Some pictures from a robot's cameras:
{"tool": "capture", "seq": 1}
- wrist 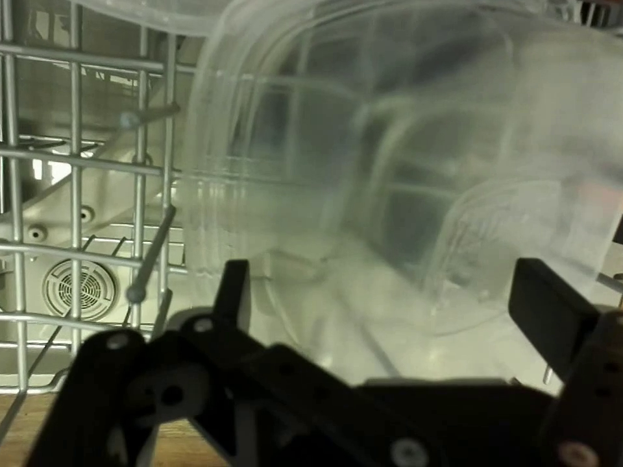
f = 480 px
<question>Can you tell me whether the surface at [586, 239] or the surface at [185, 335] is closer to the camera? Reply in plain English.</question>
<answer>The surface at [185, 335] is closer to the camera.</answer>
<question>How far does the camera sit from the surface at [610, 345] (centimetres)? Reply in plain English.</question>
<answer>10.5cm or so.</answer>
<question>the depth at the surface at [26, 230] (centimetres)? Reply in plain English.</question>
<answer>22.1cm, roughly.</answer>
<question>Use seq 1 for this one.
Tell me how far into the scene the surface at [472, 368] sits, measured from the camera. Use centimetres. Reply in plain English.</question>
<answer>It's roughly 17.4cm from the lens.</answer>
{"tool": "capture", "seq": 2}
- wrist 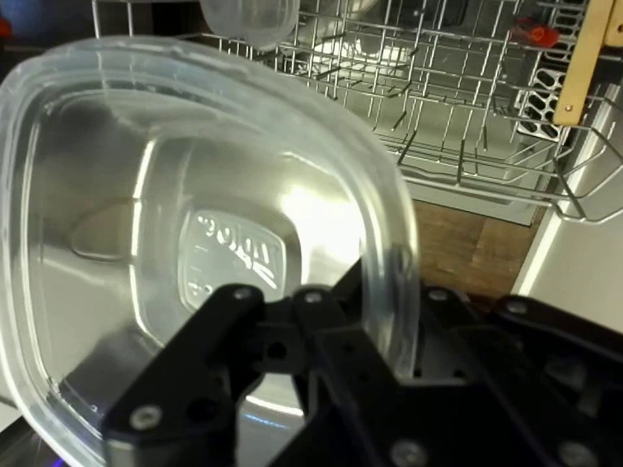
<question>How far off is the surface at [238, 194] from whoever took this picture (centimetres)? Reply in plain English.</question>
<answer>20.2cm or so.</answer>
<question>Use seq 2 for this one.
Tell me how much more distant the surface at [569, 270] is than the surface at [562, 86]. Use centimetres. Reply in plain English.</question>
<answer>Around 36.5cm, I think.</answer>
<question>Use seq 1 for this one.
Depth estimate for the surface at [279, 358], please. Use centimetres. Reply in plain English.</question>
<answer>Around 9.4cm.</answer>
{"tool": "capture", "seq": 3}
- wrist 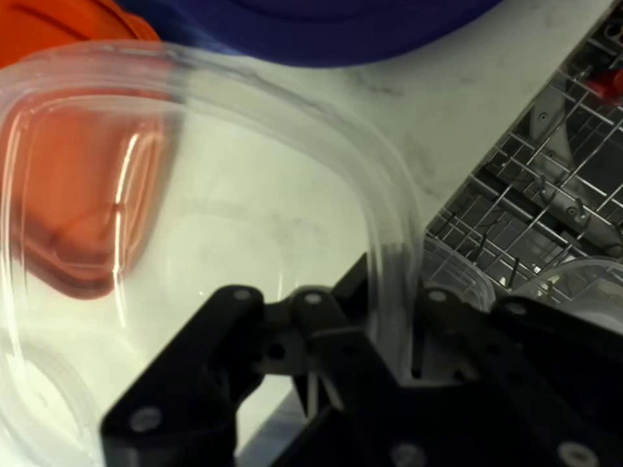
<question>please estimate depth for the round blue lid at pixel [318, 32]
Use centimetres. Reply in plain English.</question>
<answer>About 16.6cm from the camera.</answer>
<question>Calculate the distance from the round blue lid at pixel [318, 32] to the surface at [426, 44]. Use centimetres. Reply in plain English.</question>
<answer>Roughly 3.7cm in a straight line.</answer>
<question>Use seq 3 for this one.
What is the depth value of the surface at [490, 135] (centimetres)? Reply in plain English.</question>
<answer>The depth is 16.5cm.</answer>
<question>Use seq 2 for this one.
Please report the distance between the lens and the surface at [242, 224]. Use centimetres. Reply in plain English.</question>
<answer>About 20.6cm from the camera.</answer>
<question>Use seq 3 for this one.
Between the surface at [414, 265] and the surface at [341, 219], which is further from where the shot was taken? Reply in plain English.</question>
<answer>That's the surface at [341, 219].</answer>
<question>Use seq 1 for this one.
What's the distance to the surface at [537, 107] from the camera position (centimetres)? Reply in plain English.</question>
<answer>13.9cm from the camera.</answer>
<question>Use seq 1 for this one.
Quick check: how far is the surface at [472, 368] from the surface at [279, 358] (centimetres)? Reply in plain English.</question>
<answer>Estimated: 10.5cm.</answer>
